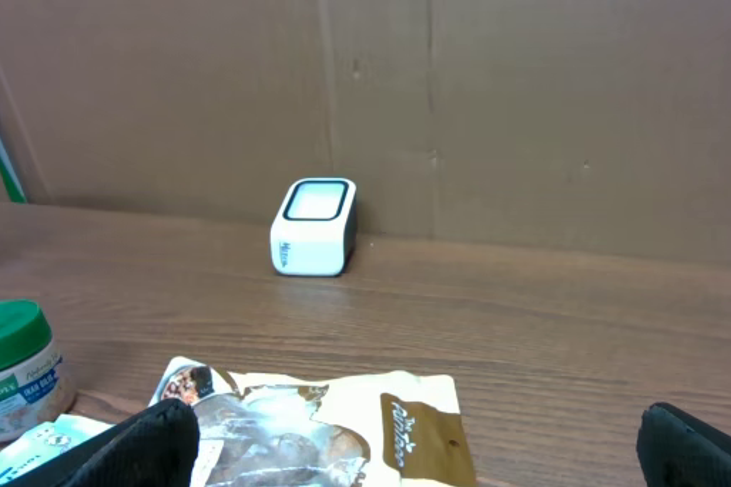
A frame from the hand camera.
Question: With respect to the gripper, is the green-capped container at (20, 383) located on the left or on the right?
Answer: Left.

Question: does the gripper need to shift left to line up with the pale teal soft plastic packet
Answer yes or no.
Answer: Yes.

Question: My fingers vs the green round cap: how far apart, left to right, in inches?
Answer: Left 11.4 inches.

Question: remaining end effector advance to the green-capped container, in inches?
Answer: 7.1 inches.

